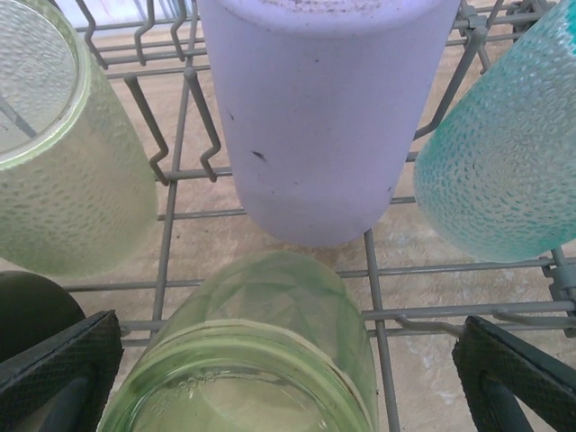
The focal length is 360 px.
**At what distance from the camera does pixel column 279, row 204 appear? Report lengths in centimetres. No need to be exact. Leave out the unit.**
13

**Determine whether pixel column 310, row 166 is positioned farther from the camera than pixel column 222, row 180.**
No.

**Distance of pixel column 514, row 66 from the lens? Report lengths in centimetres. No need to be exact. Leave out the unit.**
11

**Give the 3D distance separating pixel column 523, row 208 and pixel column 310, row 166. Report lengths in centimetres. No need to be exact. Leave out the unit.**
8

**I want to know how far pixel column 523, row 208 is from the camera. Report lengths in centimetres. No need to be exact. Leave out the unit.**
12

